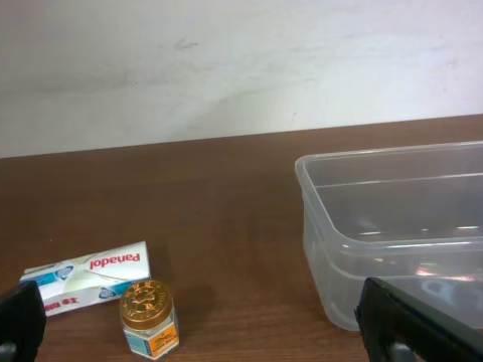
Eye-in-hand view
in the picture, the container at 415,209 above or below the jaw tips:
Above.
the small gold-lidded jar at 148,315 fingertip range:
15.7 centimeters.
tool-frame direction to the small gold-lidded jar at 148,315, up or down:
Down.
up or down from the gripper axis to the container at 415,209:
Down.
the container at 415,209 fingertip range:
31.2 centimeters.
